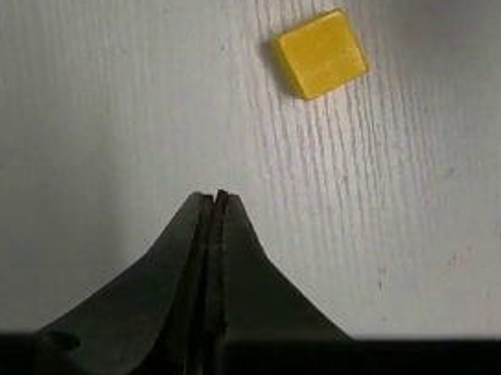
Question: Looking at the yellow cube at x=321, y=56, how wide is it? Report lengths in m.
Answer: Somewhere near 0.027 m.

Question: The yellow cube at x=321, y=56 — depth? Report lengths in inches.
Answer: Roughly 9.8 in from the viewpoint.

